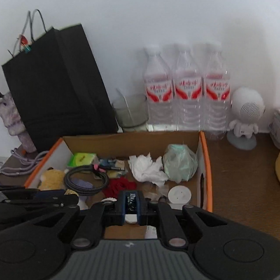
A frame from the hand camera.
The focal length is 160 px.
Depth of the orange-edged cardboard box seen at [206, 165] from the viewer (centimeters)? 22.3 centimeters
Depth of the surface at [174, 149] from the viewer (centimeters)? 26.4 centimeters
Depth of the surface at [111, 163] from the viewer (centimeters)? 34.0 centimeters
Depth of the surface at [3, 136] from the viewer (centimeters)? 67.8 centimeters
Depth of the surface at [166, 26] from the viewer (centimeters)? 28.5 centimeters
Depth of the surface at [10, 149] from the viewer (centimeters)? 73.4 centimeters
